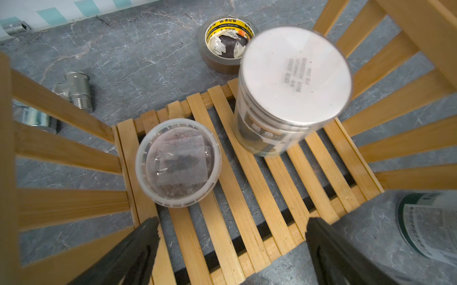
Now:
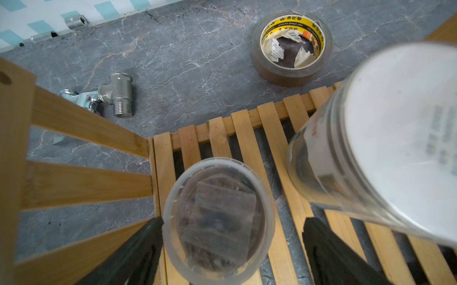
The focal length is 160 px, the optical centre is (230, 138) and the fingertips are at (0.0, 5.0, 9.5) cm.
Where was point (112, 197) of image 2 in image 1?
[84, 164]
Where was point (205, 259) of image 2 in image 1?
[179, 192]
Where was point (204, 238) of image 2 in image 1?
[174, 177]
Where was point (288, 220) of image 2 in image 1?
[240, 174]
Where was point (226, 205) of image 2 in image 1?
[185, 149]
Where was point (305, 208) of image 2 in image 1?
[250, 159]
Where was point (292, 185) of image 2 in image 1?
[240, 144]
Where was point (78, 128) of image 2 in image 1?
[50, 106]
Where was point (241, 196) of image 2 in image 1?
[194, 140]
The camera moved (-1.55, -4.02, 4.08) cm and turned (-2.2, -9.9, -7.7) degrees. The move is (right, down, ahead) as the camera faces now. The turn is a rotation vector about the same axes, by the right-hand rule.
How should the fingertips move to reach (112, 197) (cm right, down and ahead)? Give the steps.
In image 1: (84, 164)
Lens distortion: small
With the camera's turn undone = (84, 164) rotated by (2.2, 9.9, 7.7) degrees = (127, 139)
Parallax in y = 139 − 197 = -58 px
Pixels from centre = 139 − 138 = 1 px
Depth = (focal length × move down − pixels from centre × move ahead) ÷ parallax = (160 × (-4.02) − 1 × 4.08) ÷ (-58) = (-643.2 − 4.08) ÷ (-58) = -647.28 ÷ (-58) = 11.2 cm
Right of the camera ≈ -8.3 cm
Down from the camera ≈ 3.9 cm
Offset = (right, down, depth) − fingertips = (-8.3, 3.9, 11.2) − (0.0, 5.0, 9.5) = (-8.3, -1.1, 1.7) cm
Between the fingers? no
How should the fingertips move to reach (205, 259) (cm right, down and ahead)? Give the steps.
In image 1: (179, 192)
Lens distortion: small
With the camera's turn undone = (179, 192) rotated by (2.2, 9.9, 7.7) degrees = (203, 178)
Parallax in y = 178 − 259 = -81 px
Pixels from centre = 178 − 138 = 40 px
Depth = (focal length × move down − pixels from centre × move ahead) ÷ parallax = (160 × (-4.02) − 40 × 4.08) ÷ (-81) = (-643.2 − 163.2) ÷ (-81) = -806.4 ÷ (-81) = 10.0 cm
Right of the camera ≈ -1.6 cm
Down from the camera ≈ 7.1 cm
Offset = (right, down, depth) − fingertips = (-1.6, 7.1, 10.0) − (0.0, 5.0, 9.5) = (-1.6, 2.1, 0.5) cm
Between the fingers? no
